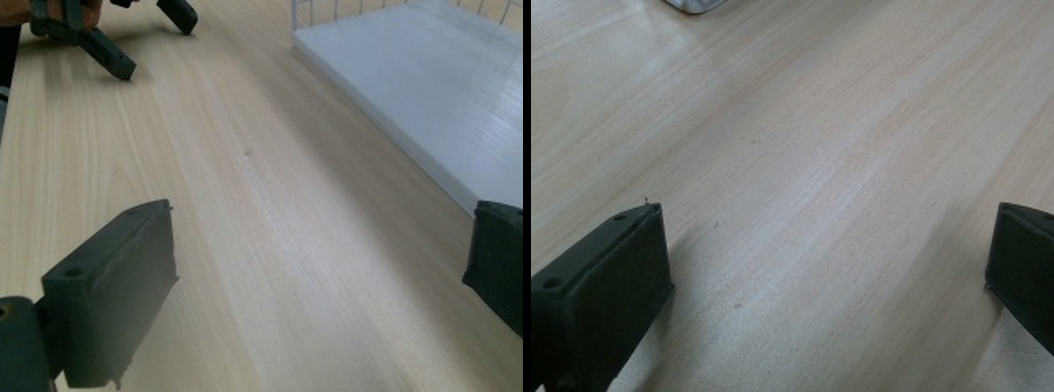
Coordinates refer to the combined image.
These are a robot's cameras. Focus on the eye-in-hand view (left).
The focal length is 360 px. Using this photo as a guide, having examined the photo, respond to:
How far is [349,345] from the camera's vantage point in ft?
0.470

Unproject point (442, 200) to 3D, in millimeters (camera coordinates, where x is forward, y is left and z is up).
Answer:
(186, -98, -2)

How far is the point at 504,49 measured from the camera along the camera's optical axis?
0.837ft

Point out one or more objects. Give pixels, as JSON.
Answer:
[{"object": "basket", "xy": [474, 105]}]

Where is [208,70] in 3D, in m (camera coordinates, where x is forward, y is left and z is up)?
(0.306, 0.044, 0.106)

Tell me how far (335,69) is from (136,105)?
15.3cm

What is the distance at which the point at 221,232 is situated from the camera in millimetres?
189

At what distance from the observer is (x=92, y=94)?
0.298 metres

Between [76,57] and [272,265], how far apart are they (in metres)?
0.297

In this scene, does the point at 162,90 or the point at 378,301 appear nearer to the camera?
the point at 378,301

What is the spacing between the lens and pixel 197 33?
1.188ft

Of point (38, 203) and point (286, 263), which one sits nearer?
point (286, 263)

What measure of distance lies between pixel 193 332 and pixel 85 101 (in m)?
0.218

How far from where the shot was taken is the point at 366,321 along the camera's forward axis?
0.489 feet

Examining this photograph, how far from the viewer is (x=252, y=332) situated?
15.1cm

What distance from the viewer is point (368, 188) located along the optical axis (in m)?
0.197

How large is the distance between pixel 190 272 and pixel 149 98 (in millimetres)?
166

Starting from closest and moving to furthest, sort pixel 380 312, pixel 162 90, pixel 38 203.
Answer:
pixel 380 312, pixel 38 203, pixel 162 90
